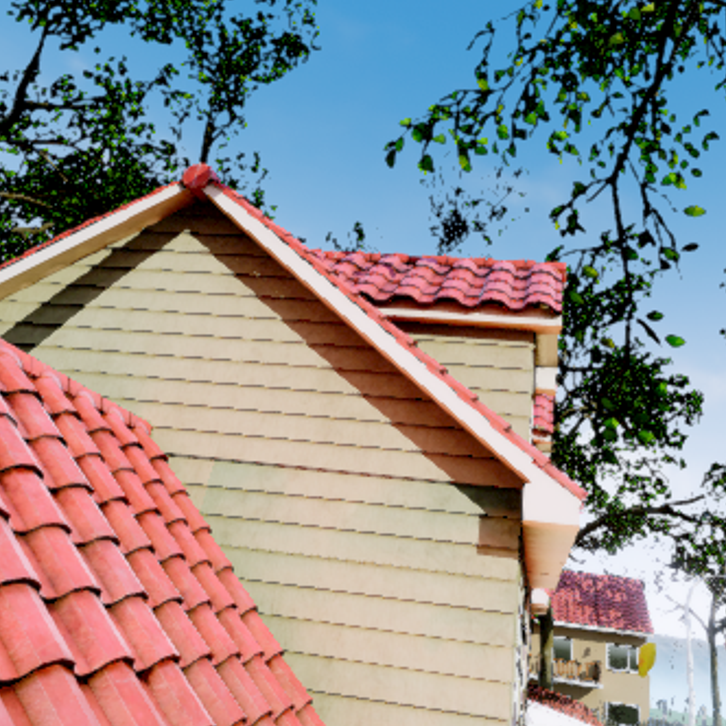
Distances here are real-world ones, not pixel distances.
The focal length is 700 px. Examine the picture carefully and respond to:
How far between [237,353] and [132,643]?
3.66 metres

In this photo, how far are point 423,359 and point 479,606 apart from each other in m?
2.20

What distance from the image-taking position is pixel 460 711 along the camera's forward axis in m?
6.17

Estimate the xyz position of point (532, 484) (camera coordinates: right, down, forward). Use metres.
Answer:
(1.53, 1.02, 6.32)

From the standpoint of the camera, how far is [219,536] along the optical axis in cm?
710

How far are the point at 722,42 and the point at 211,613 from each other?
1507 cm

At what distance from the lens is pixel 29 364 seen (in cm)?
580

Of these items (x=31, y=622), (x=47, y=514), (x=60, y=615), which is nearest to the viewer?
(x=31, y=622)

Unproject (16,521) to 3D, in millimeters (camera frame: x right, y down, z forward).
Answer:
(-1802, 781, 4193)

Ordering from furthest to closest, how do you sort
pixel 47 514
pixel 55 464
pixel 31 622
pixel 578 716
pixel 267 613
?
pixel 578 716
pixel 267 613
pixel 55 464
pixel 47 514
pixel 31 622

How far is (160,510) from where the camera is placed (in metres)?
6.35

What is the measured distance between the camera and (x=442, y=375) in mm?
6937

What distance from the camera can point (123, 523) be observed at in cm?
533

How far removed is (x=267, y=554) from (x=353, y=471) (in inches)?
40.7

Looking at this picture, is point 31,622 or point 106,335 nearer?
point 31,622

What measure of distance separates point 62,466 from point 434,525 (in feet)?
10.5

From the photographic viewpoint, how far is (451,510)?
6680mm

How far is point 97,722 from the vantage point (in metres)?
3.54

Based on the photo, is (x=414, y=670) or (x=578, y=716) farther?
(x=578, y=716)

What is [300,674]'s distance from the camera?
21.5ft

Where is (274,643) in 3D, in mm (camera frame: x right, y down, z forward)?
(-663, 2216, 6399)

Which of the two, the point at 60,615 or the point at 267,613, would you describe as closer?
the point at 60,615

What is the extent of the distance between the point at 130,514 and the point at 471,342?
378cm
